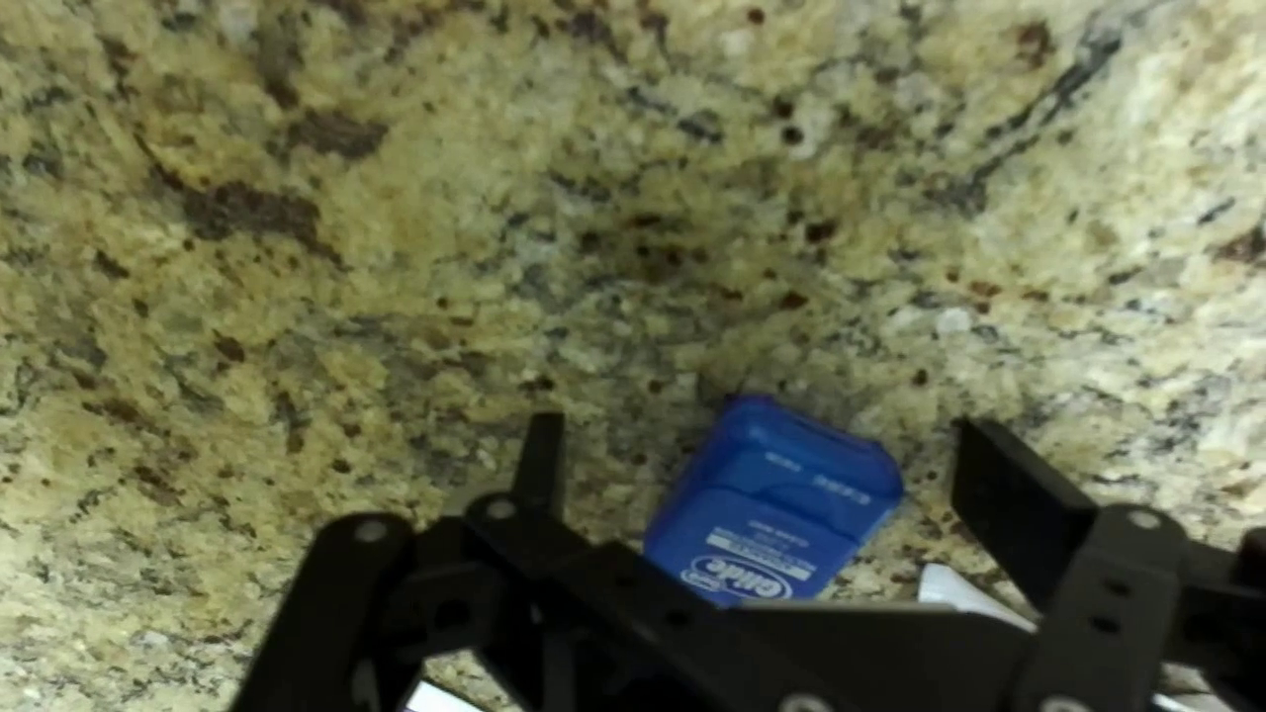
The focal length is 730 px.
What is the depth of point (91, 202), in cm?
14.3
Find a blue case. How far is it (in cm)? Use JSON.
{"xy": [782, 499], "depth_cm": 14.7}
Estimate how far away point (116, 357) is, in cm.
16.3
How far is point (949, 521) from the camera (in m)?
0.171
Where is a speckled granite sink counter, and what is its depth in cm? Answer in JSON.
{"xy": [396, 247], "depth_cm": 14.3}
